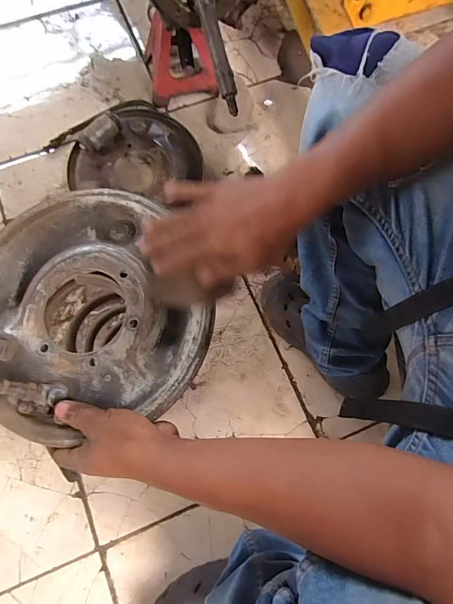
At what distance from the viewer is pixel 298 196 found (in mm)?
340

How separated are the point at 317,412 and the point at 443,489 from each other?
1.465 feet

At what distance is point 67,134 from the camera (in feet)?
2.894

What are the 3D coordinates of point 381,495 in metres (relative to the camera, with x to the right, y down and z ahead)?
(0.102, 0.128, 0.224)

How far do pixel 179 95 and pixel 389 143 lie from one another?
733 mm

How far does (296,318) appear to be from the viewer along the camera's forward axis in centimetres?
64.8

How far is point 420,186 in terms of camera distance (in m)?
0.365

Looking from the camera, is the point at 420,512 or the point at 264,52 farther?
the point at 264,52

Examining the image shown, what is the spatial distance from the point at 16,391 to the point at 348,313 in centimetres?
41.5

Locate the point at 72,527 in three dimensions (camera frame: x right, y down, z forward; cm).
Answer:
(-25.2, 37.6, 59.6)

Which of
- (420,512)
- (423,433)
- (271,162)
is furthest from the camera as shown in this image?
(271,162)

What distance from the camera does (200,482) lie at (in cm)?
28.9

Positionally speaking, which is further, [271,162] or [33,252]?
[271,162]

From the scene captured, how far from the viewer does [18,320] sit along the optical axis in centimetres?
41.7

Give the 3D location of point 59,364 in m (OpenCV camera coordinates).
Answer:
(-0.171, 0.068, 0.394)

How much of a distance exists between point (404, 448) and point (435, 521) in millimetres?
130

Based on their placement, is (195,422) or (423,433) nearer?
(423,433)

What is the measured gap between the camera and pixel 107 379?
38.3cm

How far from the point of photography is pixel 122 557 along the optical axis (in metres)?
0.578

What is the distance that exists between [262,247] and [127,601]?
0.594 meters

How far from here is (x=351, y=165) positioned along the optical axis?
32.2 centimetres

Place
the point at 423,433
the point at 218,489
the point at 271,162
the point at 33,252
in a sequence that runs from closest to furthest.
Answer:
the point at 218,489 < the point at 423,433 < the point at 33,252 < the point at 271,162

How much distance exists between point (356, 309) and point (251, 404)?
0.267 m
